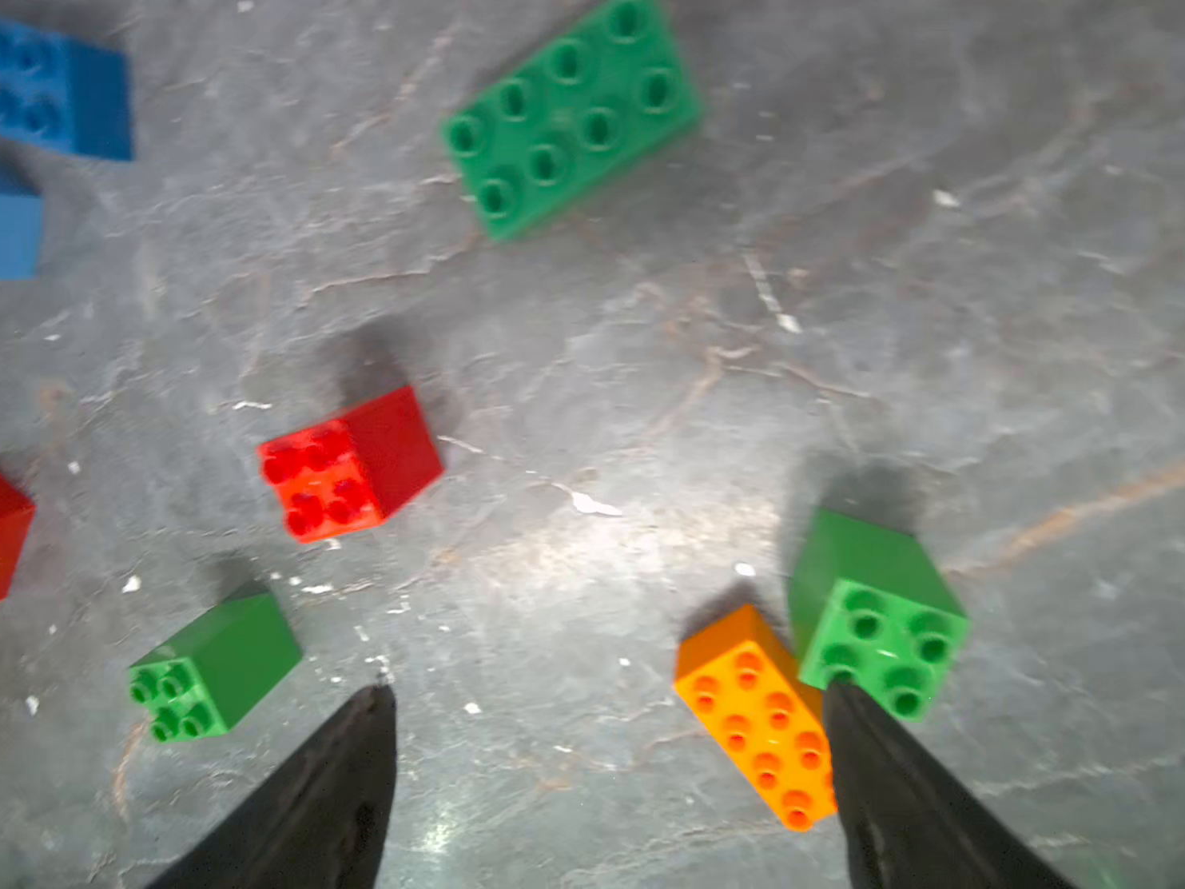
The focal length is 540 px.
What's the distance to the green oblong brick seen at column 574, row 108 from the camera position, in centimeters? 13.7cm
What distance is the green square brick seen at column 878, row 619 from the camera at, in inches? 5.3in
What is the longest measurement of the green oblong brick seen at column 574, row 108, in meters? 0.063m
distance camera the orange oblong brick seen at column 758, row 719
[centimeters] 17.4cm
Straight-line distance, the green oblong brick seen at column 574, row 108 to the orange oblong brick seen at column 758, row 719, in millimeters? 178mm
